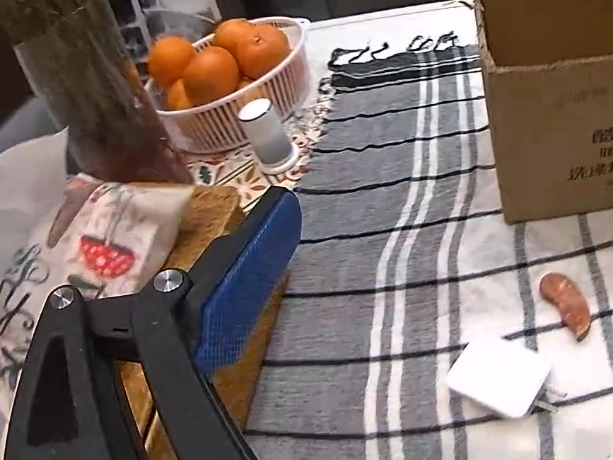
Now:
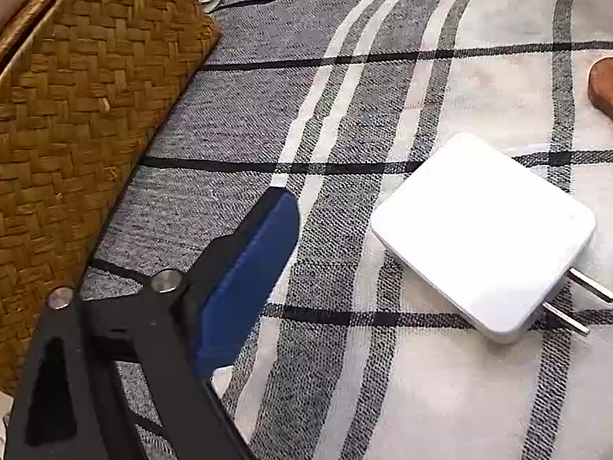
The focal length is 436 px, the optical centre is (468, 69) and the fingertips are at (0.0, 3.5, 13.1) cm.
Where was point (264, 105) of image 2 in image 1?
[346, 322]
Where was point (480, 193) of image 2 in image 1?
[494, 360]
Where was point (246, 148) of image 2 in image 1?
[344, 350]
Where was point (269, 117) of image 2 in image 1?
[353, 329]
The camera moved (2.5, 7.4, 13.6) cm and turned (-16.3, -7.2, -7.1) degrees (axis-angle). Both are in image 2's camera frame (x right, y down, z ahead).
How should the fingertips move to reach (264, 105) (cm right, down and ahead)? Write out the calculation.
Match in image 1: (346, 322)
Lens distortion: too large to triangulate
Depth by eye ≈ 18.5 cm
Right of the camera ≈ -9.4 cm
Down from the camera ≈ 1.7 cm
From the fingertips = (right, down, depth) − fingertips = (-9.4, 1.7, 18.5) − (0.0, 3.5, 13.1) = (-9.4, -1.8, 5.4) cm
Between the fingers? no
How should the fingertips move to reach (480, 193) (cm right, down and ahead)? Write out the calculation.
Match in image 1: (494, 360)
Lens distortion: too large to triangulate
Depth by eye ≈ 12.0 cm
Right of the camera = (x − centre x) × depth ÷ focal length = (480 − 468) × 12.0 ÷ 436 = 0.3 cm
Down from the camera = (y − centre y) × depth ÷ focal length = (193 − 69) × 12.0 ÷ 436 = 3.4 cm
From the fingertips = (right, down, depth) − fingertips = (0.3, 3.4, 12.0) − (0.0, 3.5, 13.1) = (0.3, -0.1, -1.1) cm
Between the fingers? yes
